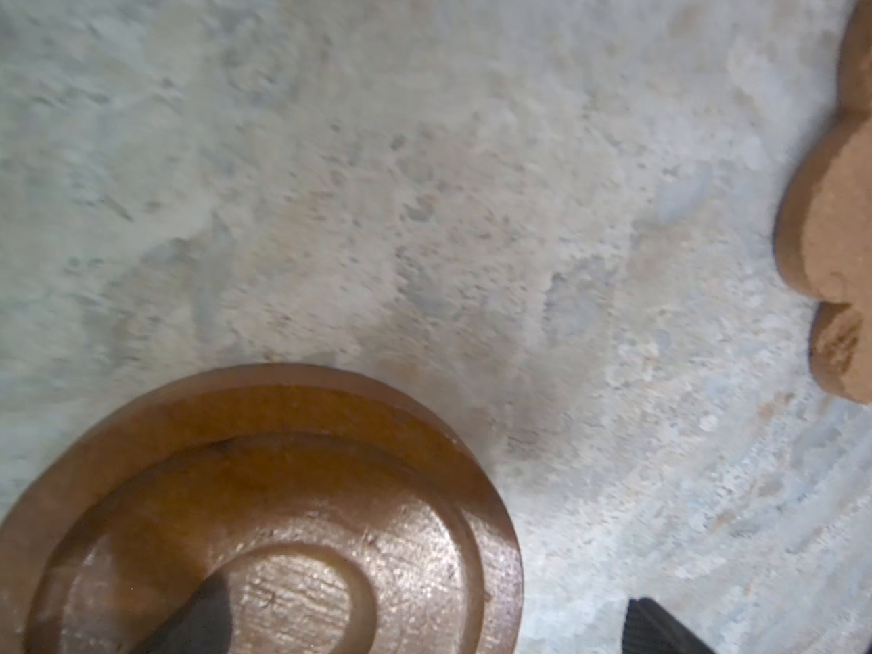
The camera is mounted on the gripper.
* **range to the brown disc at [281, 476] from gripper tips:** 4.1 centimeters
